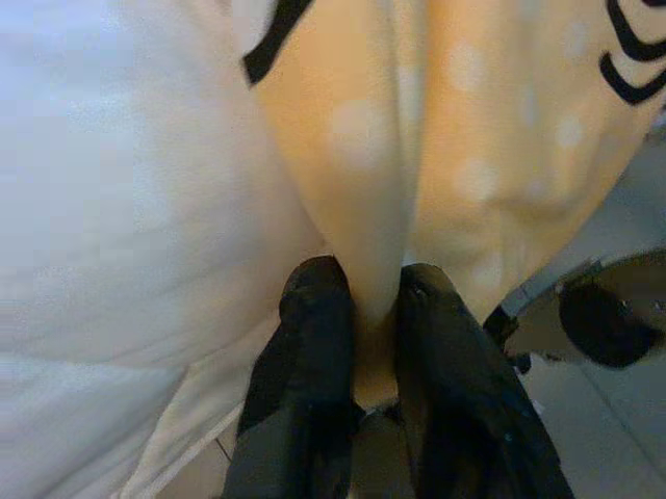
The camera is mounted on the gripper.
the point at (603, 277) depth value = 374 millimeters
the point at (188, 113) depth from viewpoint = 95 millimeters
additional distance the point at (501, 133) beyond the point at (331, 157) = 39 millimeters
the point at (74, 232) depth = 89 millimeters
